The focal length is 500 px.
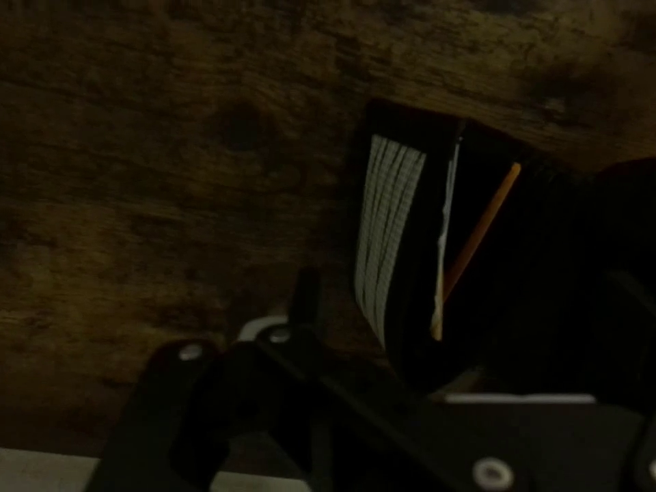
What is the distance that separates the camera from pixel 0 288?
0.291 meters

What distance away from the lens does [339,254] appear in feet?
0.928

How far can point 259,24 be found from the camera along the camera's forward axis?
0.802 ft

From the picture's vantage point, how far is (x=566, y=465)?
0.076m

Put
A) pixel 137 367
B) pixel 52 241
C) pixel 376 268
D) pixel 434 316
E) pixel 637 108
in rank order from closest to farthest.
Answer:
pixel 434 316 < pixel 376 268 < pixel 637 108 < pixel 52 241 < pixel 137 367

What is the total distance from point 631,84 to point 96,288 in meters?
0.309

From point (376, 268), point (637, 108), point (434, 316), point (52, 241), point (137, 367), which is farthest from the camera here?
point (137, 367)

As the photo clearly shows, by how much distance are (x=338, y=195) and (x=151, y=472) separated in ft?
0.672

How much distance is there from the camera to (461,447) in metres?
0.074

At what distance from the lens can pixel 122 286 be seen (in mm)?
290

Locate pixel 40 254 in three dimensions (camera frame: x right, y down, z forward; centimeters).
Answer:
(-15.4, 0.5, 28.4)

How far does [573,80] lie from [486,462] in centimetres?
23.7

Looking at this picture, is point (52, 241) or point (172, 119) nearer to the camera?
point (172, 119)

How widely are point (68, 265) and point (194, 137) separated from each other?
0.101 metres

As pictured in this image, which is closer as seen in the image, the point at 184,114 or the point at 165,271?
the point at 184,114

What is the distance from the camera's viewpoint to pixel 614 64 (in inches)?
9.71

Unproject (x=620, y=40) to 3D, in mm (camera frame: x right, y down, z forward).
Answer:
(148, -104, 243)

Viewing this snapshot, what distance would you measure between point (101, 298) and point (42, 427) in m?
0.098

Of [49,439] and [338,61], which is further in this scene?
[49,439]

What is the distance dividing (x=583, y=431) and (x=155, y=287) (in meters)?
0.250

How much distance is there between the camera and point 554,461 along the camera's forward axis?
0.078 metres

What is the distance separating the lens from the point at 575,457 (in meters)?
0.078

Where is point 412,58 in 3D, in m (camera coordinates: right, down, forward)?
(0.042, -0.094, 0.248)
